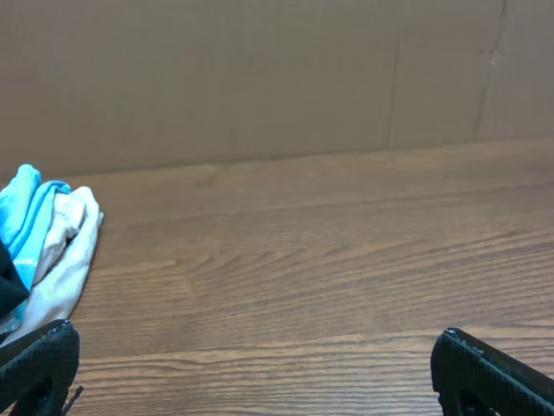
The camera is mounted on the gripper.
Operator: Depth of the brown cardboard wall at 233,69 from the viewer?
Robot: Roughly 54.3 cm.
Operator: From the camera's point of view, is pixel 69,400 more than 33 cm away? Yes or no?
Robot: no
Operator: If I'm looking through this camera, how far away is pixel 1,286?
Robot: Pixel 1,286 sits about 23.5 cm away.
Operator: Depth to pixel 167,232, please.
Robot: Somewhere near 44.2 cm.
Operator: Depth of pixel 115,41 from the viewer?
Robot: The depth is 51.1 cm.
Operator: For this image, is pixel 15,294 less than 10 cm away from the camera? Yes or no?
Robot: no
